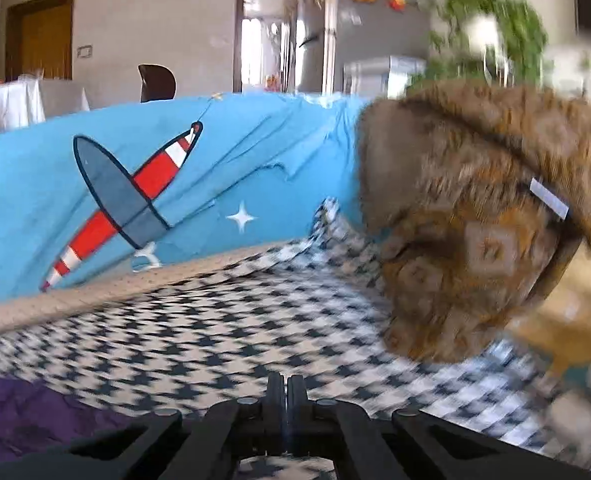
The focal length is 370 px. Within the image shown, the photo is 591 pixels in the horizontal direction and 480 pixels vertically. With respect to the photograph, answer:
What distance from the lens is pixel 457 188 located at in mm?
203

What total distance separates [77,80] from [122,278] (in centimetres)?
392.4

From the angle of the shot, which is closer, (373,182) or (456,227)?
(456,227)

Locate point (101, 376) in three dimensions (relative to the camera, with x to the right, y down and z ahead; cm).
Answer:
(-12.6, 8.5, 20.8)

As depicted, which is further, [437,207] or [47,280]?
[47,280]

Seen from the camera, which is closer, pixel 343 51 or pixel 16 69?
pixel 343 51

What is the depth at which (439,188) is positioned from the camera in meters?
0.213

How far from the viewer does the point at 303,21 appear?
2.008 metres

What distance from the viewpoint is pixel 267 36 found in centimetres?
369.1

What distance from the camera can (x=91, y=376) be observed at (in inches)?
8.16

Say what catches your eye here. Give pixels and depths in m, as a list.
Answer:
- brown patterned cushion (495, 228): 0.181 m

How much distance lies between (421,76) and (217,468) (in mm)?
1356

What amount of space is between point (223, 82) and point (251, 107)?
144.29 inches

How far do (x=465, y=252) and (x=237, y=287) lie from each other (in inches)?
8.14

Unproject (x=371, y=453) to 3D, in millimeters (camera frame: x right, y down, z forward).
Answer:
(16, 42, 65)

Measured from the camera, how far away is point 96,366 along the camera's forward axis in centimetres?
21.7

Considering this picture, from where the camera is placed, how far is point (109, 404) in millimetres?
187

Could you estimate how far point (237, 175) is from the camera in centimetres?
36.7
